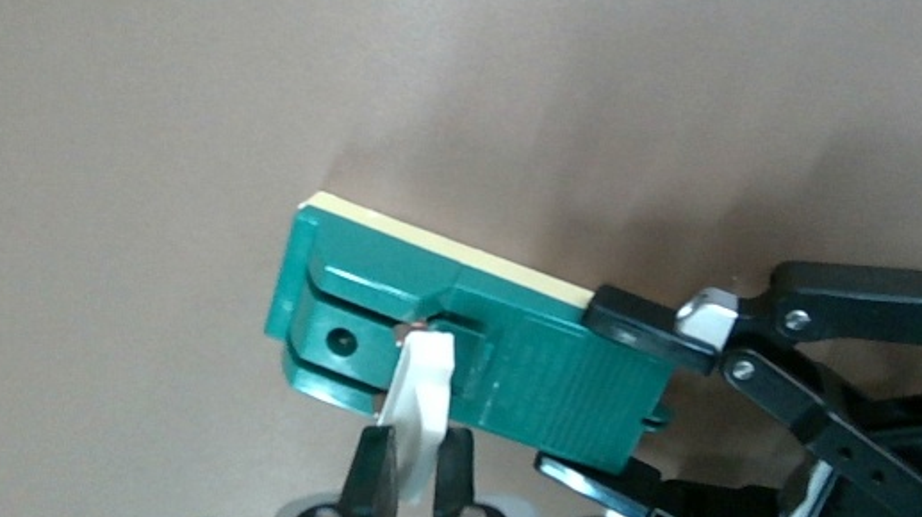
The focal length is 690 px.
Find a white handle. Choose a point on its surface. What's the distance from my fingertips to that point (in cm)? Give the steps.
Where the fingertips would meet: at (415, 476), depth ≈ 16.4 cm
White handle: at (416, 394), depth ≈ 16.2 cm
Forward = object depth - fingertip depth = 16.2 - 16.4 = -0.2 cm
Right of the fingertips ≈ 0.0 cm
Down from the fingertips ≈ -2.0 cm
Straight-line distance = sqrt(forward^2 + right^2 + down^2) = sqrt((-0.2)^2 + 0.0^2 + (-2.0)^2) = 2.0 cm
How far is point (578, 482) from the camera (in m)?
0.204
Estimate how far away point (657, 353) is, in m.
0.186
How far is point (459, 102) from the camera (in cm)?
20.8
